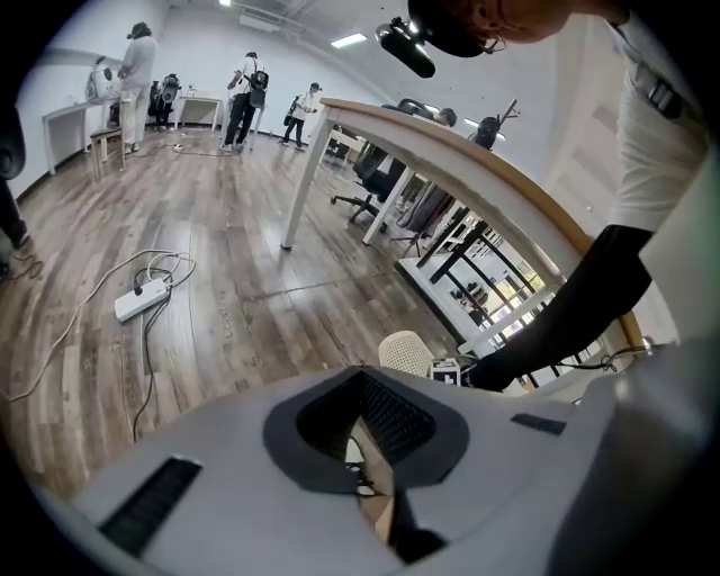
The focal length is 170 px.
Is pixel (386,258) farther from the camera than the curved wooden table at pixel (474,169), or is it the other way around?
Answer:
Pixel (386,258)
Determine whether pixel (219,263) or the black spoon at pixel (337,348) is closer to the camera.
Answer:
I can't see the black spoon here.
